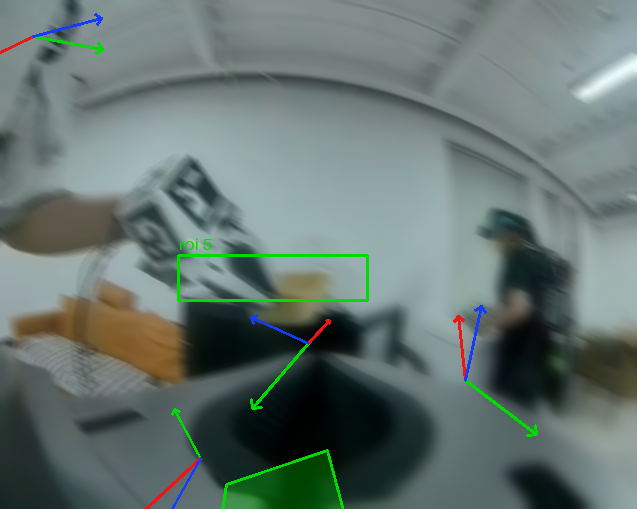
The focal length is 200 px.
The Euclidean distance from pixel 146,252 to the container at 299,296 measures 18 cm.
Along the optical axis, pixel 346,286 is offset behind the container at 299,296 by 104 cm.
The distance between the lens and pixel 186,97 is 124 cm.
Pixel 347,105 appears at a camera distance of 136 cm.
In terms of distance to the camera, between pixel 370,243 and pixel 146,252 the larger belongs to pixel 370,243.
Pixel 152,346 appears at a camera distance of 92 cm.
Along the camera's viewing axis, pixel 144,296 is 115 cm out.
